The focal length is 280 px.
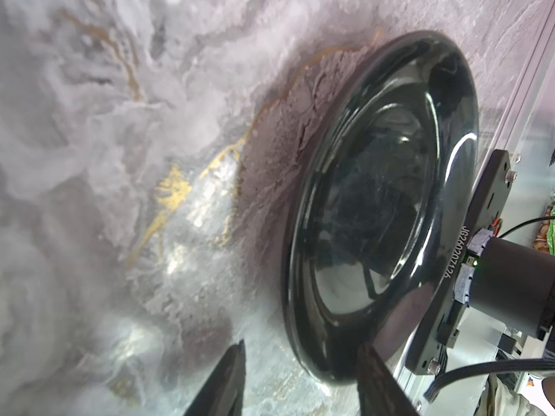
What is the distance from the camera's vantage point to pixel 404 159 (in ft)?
0.421

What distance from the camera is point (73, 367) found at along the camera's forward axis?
0.075m

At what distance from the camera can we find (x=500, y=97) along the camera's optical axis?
212 millimetres

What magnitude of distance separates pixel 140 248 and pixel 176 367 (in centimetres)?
4.1

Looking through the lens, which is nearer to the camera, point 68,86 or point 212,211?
point 68,86

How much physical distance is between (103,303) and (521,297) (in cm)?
25.8

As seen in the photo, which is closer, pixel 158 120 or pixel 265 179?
pixel 158 120

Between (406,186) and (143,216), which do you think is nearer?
(143,216)

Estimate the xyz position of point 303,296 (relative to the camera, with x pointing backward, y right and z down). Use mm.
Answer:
(-104, 10, 30)

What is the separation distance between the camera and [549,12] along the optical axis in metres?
0.240

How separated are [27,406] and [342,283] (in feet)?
0.338

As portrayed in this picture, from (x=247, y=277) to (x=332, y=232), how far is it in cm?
3.7

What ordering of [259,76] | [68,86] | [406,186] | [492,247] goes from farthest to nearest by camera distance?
[492,247] > [406,186] > [259,76] > [68,86]

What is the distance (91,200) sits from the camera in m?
0.067

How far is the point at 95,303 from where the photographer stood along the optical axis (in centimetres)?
7.4

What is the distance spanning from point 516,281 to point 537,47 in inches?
8.38

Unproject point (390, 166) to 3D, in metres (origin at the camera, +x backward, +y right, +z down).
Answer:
(-0.124, 0.052, -0.018)

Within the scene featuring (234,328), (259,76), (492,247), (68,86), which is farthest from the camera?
(492,247)

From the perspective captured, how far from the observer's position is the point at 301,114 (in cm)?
9.6

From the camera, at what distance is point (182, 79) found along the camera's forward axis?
0.071 metres

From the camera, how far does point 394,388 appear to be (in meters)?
0.071

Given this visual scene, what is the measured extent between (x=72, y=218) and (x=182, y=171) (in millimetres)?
25

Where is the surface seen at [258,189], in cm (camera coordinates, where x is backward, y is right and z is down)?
(-9.4, -0.6, -0.6)
